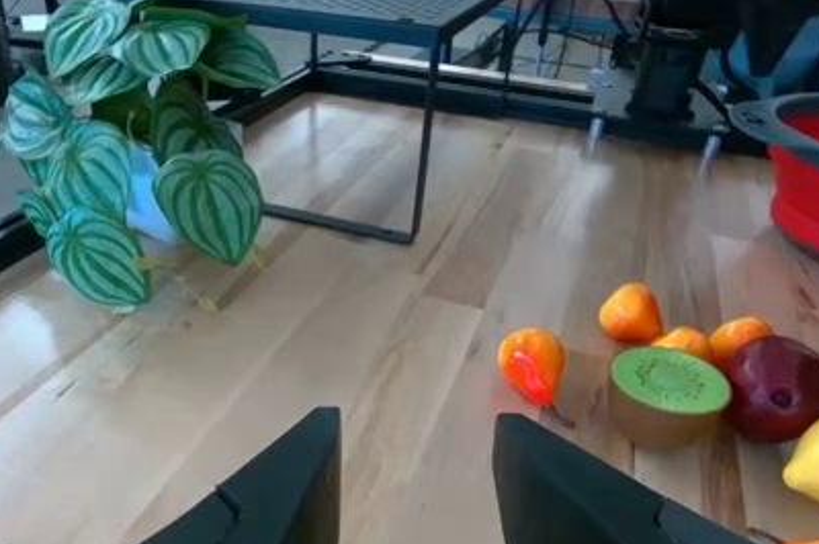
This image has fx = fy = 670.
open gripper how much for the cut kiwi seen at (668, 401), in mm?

49

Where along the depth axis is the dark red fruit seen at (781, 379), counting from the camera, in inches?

11.2

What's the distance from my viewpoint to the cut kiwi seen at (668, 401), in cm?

27.7

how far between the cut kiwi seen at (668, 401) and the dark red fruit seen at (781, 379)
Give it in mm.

54

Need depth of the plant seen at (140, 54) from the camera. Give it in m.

0.356

